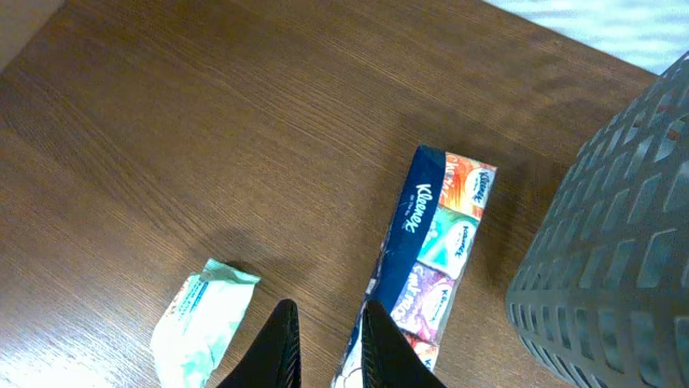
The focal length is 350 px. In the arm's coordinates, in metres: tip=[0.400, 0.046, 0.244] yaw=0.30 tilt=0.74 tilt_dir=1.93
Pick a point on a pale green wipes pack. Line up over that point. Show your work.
Pale green wipes pack: at (197, 327)
Where the gripper would land: (356, 301)
Gap right in the picture ≈ -0.136 m
Gap up in the picture ≈ -0.022 m
Picture right, in the arm's axes = (cos(yaw), sin(yaw)) = (cos(0.30), sin(0.30)) = (0.955, 0.296)
Picture up, in the arm's axes = (-sin(yaw), cos(yaw)) = (-0.296, 0.955)
Move = gap right · picture right + gap up · picture up = -0.136 · (0.955, 0.296) + (-0.022) · (-0.296, 0.955) = (-0.123, -0.061) m
Goal = tip + move = (0.400, 0.046) + (-0.123, -0.061) = (0.277, -0.015) m
Length of the move = √((-0.123)² + (-0.061)²) = 0.137 m
Lined up before the move (within 0.02 m)? 0.137 ≥ 0.02, so no
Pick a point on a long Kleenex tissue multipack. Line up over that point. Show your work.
Long Kleenex tissue multipack: at (444, 197)
Where the gripper would land: (356, 301)
Gap right in the picture ≈ 0.076 m
Gap up in the picture ≈ 0.087 m
Picture right, in the arm's axes = (cos(yaw), sin(yaw)) = (cos(0.30), sin(0.30)) = (0.955, 0.296)
Picture up, in the arm's axes = (-sin(yaw), cos(yaw)) = (-0.296, 0.955)
Move = gap right · picture right + gap up · picture up = 0.076 · (0.955, 0.296) + 0.087 · (-0.296, 0.955) = (0.047, 0.106) m
Goal = tip + move = (0.400, 0.046) + (0.047, 0.106) = (0.447, 0.152) m
Length of the move = √(0.047² + 0.106²) = 0.116 m
Lined up before the move (within 0.02 m)? 0.116 ≥ 0.02, so no
